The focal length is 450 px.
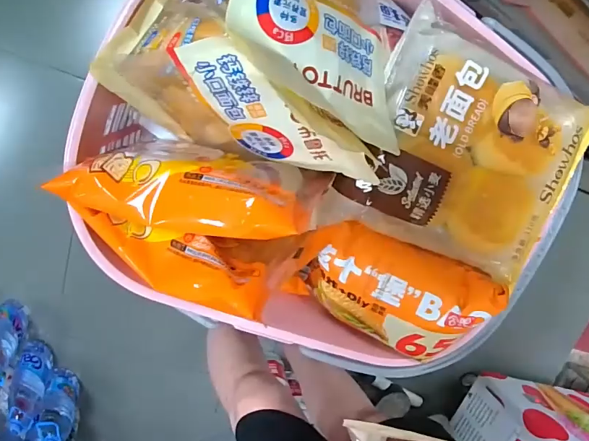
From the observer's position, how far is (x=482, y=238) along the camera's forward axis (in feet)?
1.021

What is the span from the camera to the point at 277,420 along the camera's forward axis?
0.566 metres

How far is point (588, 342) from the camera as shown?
2.104 meters

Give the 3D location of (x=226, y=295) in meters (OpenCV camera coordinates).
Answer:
(-0.036, 0.037, 0.225)

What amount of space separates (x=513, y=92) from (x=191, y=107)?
221 millimetres

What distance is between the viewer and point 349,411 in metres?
0.748

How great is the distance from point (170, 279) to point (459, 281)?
209 millimetres

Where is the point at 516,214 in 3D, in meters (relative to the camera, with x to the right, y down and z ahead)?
(0.164, -0.007, 0.303)

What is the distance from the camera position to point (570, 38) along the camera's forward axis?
415 millimetres

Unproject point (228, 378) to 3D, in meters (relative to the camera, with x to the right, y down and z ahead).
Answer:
(-0.111, 0.227, 0.637)

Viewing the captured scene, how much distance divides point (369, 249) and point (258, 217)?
0.426 ft

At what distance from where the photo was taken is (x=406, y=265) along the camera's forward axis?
322mm

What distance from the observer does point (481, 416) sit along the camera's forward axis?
119.4cm

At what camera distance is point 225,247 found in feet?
0.876

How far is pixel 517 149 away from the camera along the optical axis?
0.940ft

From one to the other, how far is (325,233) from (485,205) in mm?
120
